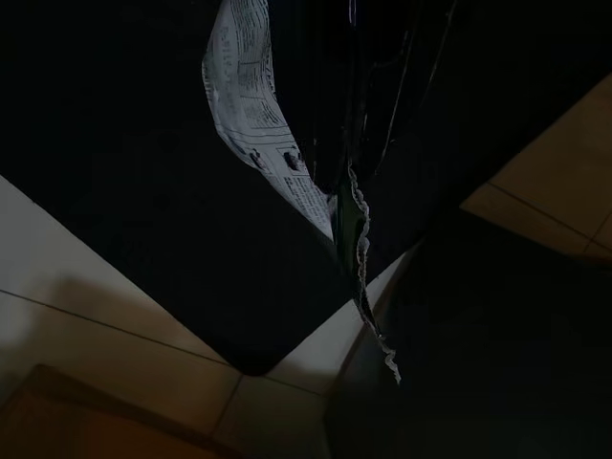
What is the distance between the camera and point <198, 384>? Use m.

Approx. 0.811 metres.

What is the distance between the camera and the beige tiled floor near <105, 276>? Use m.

Approx. 0.700 metres.

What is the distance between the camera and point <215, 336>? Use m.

Approx. 0.786 metres.

